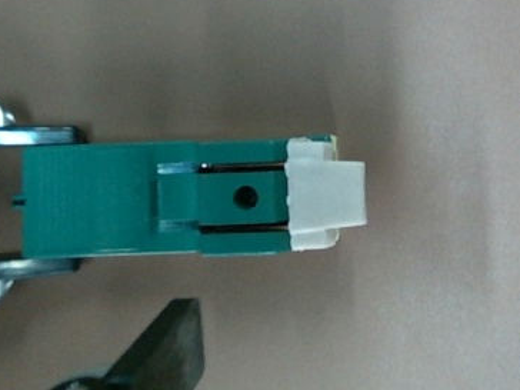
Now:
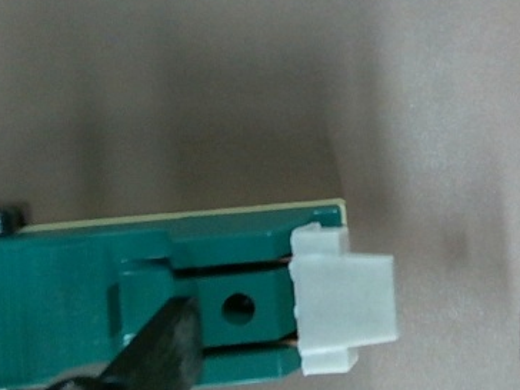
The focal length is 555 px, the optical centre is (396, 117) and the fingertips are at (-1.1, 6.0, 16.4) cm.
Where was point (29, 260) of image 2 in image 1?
[93, 160]
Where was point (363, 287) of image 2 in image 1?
[339, 184]
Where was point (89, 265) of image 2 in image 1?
[136, 165]
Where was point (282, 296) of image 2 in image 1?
[278, 189]
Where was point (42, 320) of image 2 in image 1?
[101, 205]
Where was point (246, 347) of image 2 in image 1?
[250, 228]
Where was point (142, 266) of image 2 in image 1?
[175, 167]
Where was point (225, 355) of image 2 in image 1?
[233, 232]
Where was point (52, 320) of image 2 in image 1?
[108, 206]
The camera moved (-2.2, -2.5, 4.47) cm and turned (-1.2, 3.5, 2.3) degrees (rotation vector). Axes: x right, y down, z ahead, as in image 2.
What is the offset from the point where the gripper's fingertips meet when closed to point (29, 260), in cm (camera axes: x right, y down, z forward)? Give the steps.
Match in image 1: (93, 160)
Lens distortion: small
With the camera's turn undone = (93, 160) rotated by (1.2, -3.5, -2.3) degrees = (50, 163)
Parallax in y = 163 − 260 = -97 px
Pixels from centre = 163 − 117 = 46 px
Depth = (focal length × move down − pixels from centre × move ahead) / parallax = (555 × (-2.5) − 46 × 4.47) / (-97) = (-1387.5 − 205.62) / (-97) = -1593.12 / (-97) = 16.4 cm
Right of the camera ≈ -11.0 cm
Down from the camera ≈ 4.3 cm
From the fingertips = (right, down, depth) − fingertips = (-11.0, 4.3, 16.4) − (-1.1, 6.0, 16.4) = (-9.9, -1.7, 0.0) cm
Between the fingers? no
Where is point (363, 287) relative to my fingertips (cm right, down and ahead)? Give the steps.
Match in image 1: (339, 184)
Lens distortion: small
With the camera's turn undone = (339, 184) rotated by (1.2, -3.5, -2.3) degrees = (307, 176)
Parallax in y = 176 − 287 = -111 px
Pixels from centre = 176 − 117 = 59 px
Depth = (focal length × move down − pixels from centre × move ahead) / parallax = (555 × (-2.5) − 59 × 4.47) / (-111) = (-1387.5 − 263.73) / (-111) = -1651.23 / (-111) = 14.9 cm
Right of the camera = (x − centre x) × depth / focal length = (363 − 396) × 14.9 / 555 = -0.9 cm
Down from the camera = (y − centre y) × depth / focal length = (287 − 117) × 14.9 / 555 = 4.6 cm
From the fingertips = (right, down, depth) − fingertips = (-0.9, 4.6, 14.9) − (-1.1, 6.0, 16.4) = (0.2, -1.4, -1.5) cm
Between the fingers? maybe
